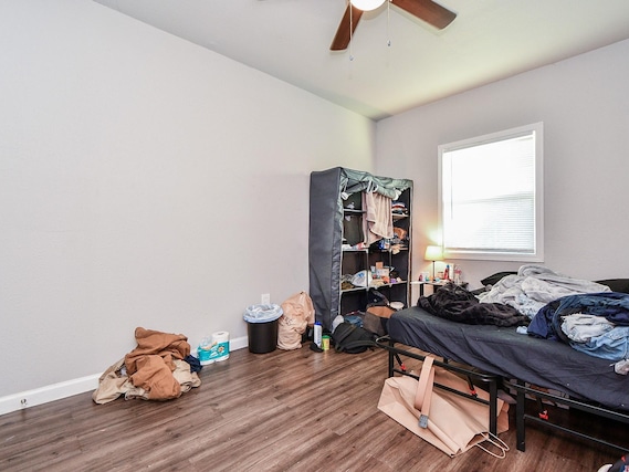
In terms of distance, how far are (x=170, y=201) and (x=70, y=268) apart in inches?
34.8

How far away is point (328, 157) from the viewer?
3.99 m

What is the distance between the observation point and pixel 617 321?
1509 mm

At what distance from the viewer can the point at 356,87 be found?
3612 mm

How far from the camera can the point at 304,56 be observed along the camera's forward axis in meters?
2.99

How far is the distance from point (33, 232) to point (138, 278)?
74cm

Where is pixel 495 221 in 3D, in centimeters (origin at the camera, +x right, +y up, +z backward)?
(216, 17, -356)

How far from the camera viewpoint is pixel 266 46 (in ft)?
9.36

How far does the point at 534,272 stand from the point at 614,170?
4.64ft

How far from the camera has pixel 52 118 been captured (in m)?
2.14

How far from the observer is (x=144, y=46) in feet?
8.33

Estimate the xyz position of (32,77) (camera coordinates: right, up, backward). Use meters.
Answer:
(-1.96, 1.10, -2.07)

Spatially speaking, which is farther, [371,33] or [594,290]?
[371,33]

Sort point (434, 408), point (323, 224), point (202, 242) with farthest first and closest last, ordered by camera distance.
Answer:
point (323, 224)
point (202, 242)
point (434, 408)

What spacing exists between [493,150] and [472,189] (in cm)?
50

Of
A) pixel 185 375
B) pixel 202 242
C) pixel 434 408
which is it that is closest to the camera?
pixel 434 408

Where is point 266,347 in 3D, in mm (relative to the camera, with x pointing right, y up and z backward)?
(-476, -1119, -2991)

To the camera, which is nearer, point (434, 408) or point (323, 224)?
point (434, 408)

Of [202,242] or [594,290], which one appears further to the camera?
[202,242]

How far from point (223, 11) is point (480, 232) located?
3.52 metres

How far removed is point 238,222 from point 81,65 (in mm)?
1721

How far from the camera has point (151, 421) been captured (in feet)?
6.21

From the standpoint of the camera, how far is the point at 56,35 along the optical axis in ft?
7.06
